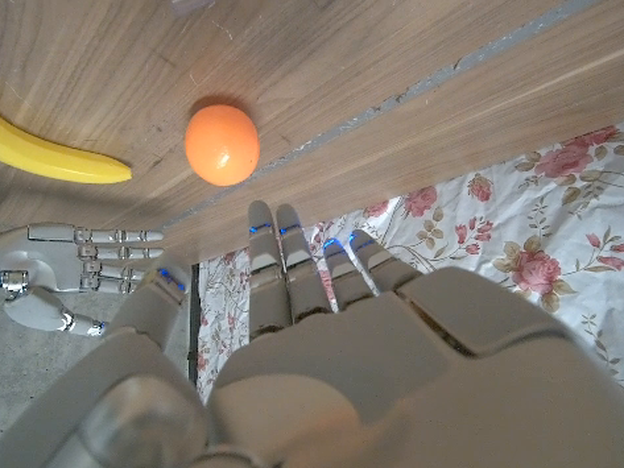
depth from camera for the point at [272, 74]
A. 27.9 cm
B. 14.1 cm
A
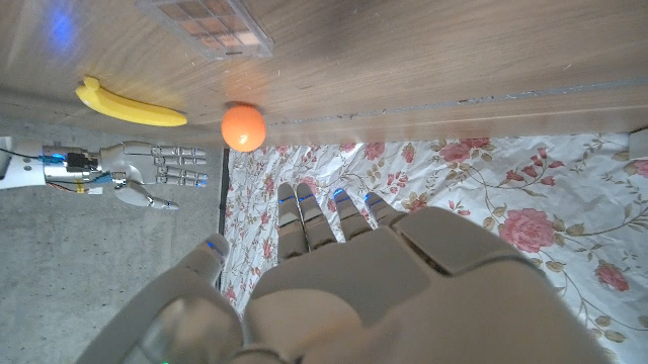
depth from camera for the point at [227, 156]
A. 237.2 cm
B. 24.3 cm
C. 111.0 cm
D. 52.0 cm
C
